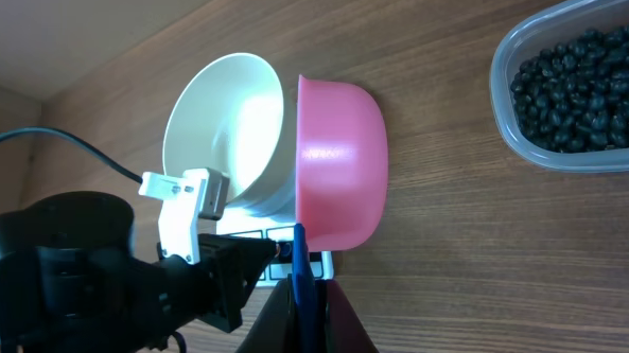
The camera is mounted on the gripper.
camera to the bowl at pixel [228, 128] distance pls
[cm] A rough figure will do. 42 cm
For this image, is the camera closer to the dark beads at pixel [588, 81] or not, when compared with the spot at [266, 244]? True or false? true
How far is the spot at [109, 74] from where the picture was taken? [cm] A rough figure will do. 73 cm
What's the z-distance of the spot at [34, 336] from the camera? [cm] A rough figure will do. 19 cm
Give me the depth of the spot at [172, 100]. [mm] 582 mm
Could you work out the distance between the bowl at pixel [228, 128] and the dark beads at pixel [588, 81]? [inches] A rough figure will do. 14 in
